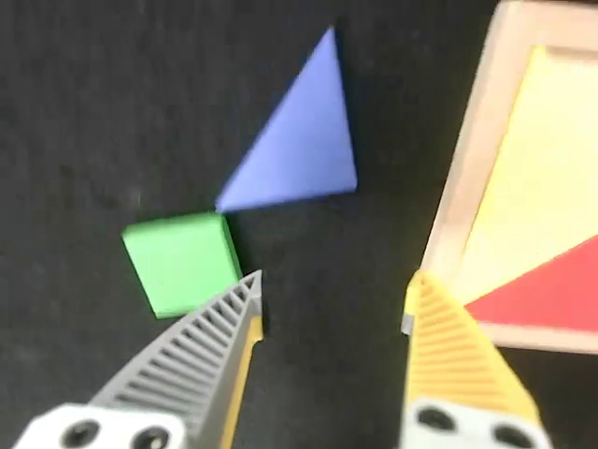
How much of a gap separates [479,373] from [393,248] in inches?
2.74

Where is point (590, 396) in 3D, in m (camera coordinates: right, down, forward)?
(0.137, 0.080, 0.192)

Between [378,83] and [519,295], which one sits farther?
[519,295]

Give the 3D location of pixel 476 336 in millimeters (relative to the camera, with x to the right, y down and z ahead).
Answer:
(42, 26, 95)

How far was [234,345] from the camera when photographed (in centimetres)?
9.7

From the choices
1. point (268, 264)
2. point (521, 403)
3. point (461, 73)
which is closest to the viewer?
point (521, 403)

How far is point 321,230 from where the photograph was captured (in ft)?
0.485

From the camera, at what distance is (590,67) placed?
11.7 cm

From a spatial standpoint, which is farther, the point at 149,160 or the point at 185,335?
the point at 149,160

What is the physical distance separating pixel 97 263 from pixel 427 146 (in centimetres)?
12.2

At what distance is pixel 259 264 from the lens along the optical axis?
0.155 metres

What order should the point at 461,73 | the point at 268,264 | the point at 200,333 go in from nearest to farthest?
1. the point at 200,333
2. the point at 461,73
3. the point at 268,264

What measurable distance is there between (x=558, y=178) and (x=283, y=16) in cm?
9.7

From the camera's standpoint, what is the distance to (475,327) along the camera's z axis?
0.319 ft

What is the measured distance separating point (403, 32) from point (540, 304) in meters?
0.111

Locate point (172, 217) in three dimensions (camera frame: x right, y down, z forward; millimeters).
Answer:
(-40, -1, 146)

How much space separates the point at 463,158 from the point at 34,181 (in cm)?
13.8

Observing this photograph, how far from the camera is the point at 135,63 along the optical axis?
121 mm

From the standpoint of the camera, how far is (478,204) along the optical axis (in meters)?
0.138

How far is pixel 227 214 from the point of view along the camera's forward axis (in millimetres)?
145

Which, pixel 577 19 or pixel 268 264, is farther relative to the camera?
pixel 268 264

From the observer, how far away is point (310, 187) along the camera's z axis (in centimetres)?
12.8

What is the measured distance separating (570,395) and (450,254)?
10.8cm
